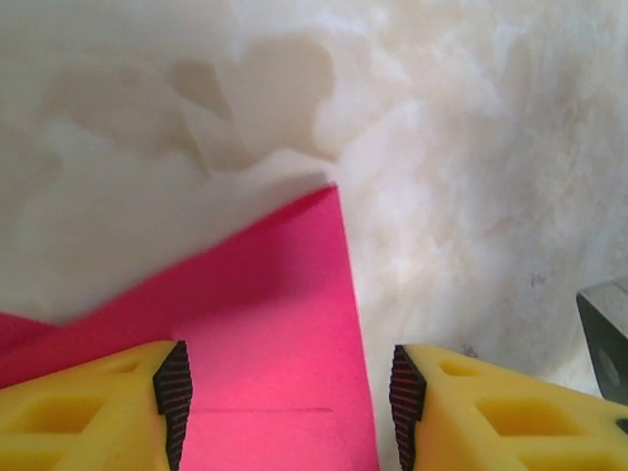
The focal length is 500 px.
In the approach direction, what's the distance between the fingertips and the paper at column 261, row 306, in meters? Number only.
0.014
